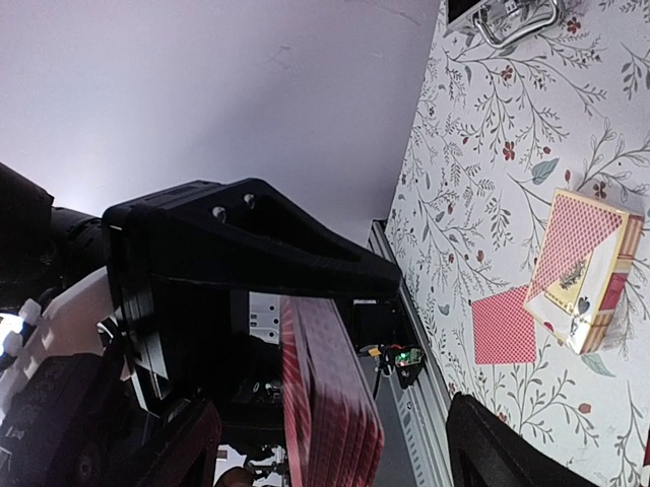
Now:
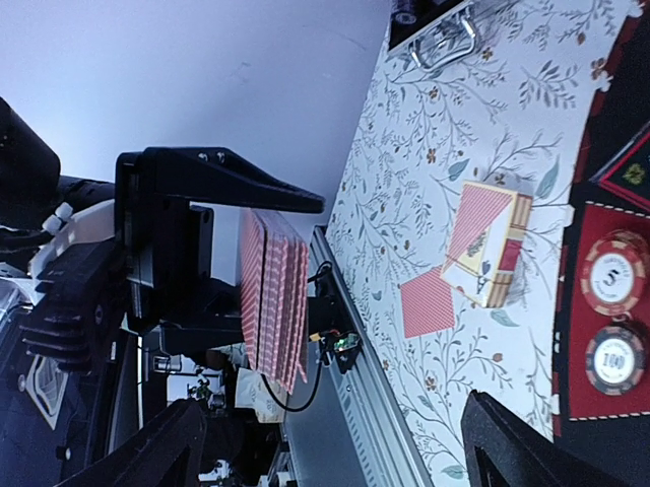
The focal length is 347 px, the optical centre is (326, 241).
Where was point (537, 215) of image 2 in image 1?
[648, 241]
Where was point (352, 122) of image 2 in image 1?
[410, 106]
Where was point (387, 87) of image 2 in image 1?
[448, 66]
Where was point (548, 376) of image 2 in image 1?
[643, 443]
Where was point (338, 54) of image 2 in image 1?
[388, 30]
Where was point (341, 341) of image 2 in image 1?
[403, 355]
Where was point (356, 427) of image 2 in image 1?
[416, 447]
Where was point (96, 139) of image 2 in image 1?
[129, 141]
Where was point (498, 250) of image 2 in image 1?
[600, 285]
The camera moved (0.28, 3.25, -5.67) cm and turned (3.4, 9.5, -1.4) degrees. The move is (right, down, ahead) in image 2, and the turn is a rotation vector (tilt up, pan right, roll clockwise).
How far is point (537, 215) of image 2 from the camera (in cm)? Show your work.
Same point in image 1: (648, 241)
Lens distortion: too large to triangulate
Estimated depth ≈ 22.1 cm
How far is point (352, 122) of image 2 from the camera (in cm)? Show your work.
Same point in image 1: (410, 106)
Lens distortion: too large to triangulate
Estimated depth ≈ 62.5 cm
